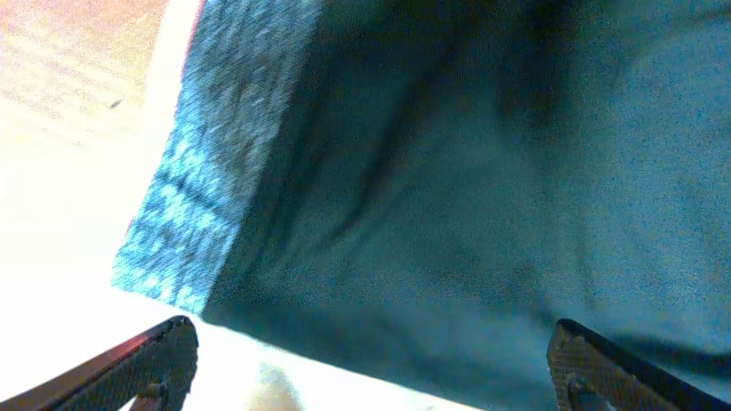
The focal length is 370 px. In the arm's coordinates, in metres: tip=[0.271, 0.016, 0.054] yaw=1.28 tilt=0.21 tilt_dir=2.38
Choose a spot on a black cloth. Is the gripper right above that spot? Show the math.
Black cloth: at (483, 198)
Going straight down, the gripper lands at: (352, 242)
Error right in the image ~ 0.056 m
Error up in the image ~ 0.020 m
Image right, in the arm's axes = (cos(yaw), sin(yaw)) = (cos(1.28), sin(1.28)) = (0.287, 0.958)
Image up, in the arm's axes = (-sin(yaw), cos(yaw)) = (-0.958, 0.287)
Move = error right * image right + error up * image up = 0.056 * (0.287, 0.958) + 0.020 * (-0.958, 0.287) = (-0.003, 0.059) m
New position = tip + move = (0.271, 0.016) + (-0.003, 0.059) = (0.268, 0.075) m
Length of the move = sqrt((-0.003)**2 + 0.059**2) = 0.059 m
Lined up (within 0.02 m)? 0.059 >= 0.02, so no
